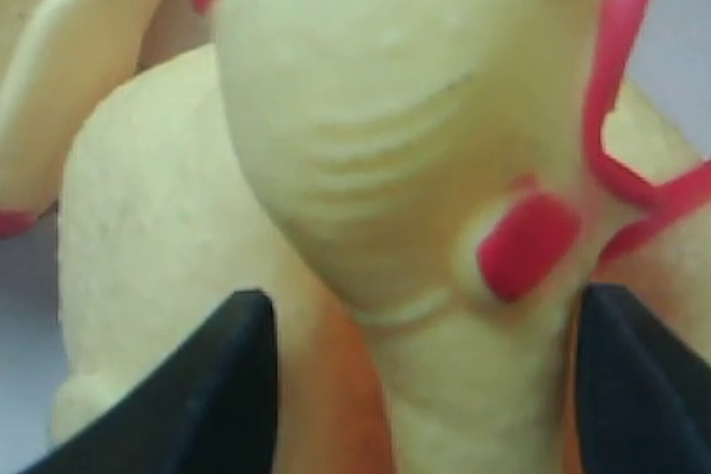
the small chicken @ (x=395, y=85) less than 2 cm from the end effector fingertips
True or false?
False

